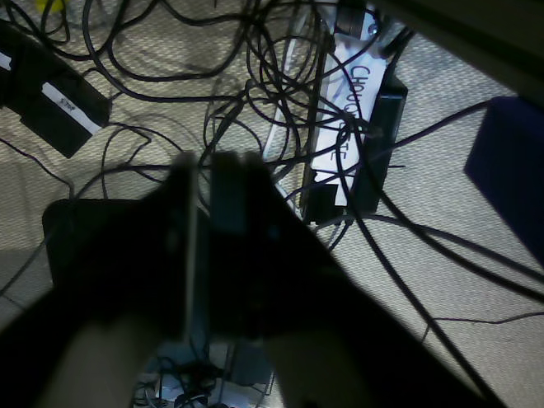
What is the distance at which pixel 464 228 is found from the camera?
824 millimetres

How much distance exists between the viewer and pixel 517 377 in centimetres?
110.1

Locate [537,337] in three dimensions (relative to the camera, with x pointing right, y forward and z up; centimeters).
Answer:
(57.0, 103.8, -29.1)

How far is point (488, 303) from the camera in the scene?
963 millimetres

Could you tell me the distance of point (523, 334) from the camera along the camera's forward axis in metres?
1.03

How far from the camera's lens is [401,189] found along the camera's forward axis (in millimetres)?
778

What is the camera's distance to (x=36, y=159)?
0.61 m

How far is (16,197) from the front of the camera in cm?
64.3

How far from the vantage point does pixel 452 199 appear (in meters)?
0.79

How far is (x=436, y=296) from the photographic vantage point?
0.95m
